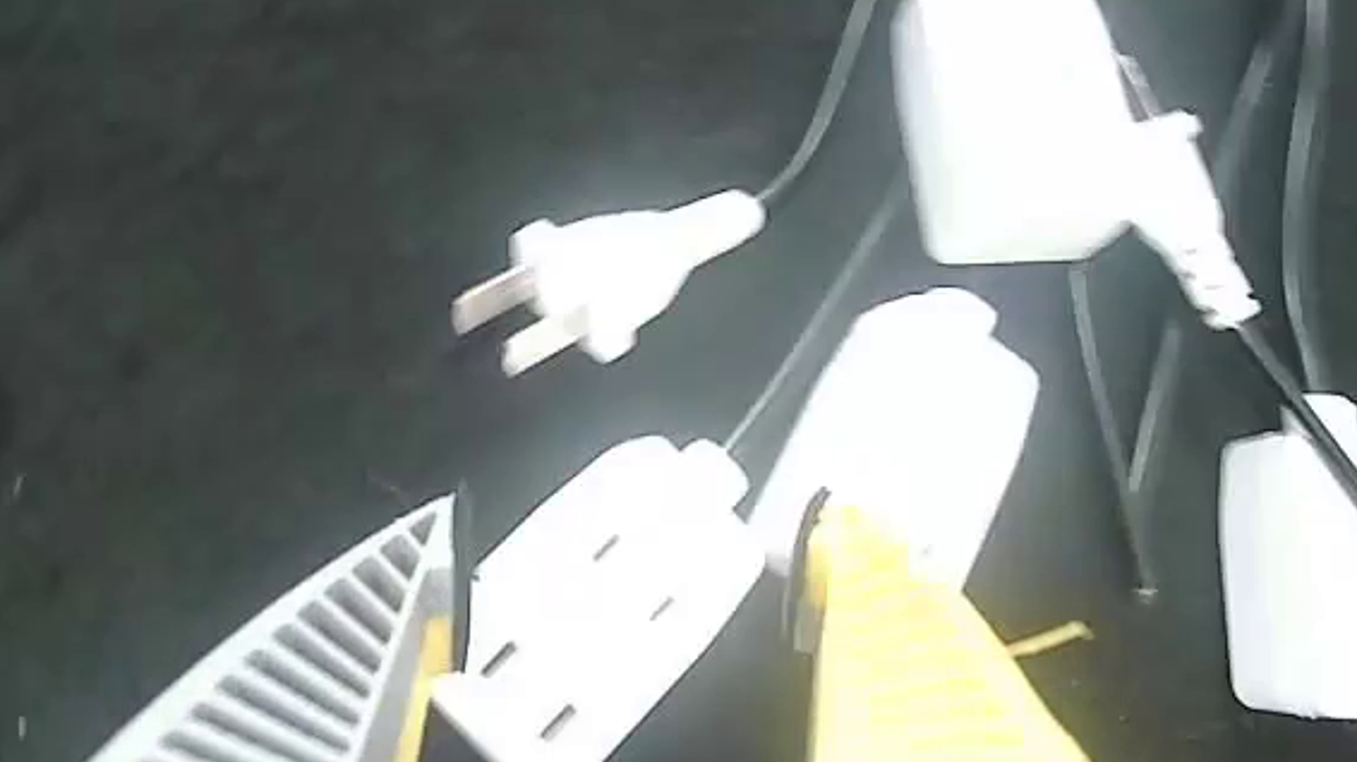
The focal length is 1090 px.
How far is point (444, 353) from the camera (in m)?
0.162
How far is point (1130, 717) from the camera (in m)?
0.187
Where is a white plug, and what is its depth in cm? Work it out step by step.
Position in the image: (598, 276)
Endpoints: (600, 216), (623, 353)
Size in the image = √((623 − 600)² + (353 − 216)²) = 139 px
True size ≈ 2.1 cm
Distance = focal length × true size / size in the image = 1090 × 2.1 / 139 = 16.5 cm
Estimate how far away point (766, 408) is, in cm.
17.4
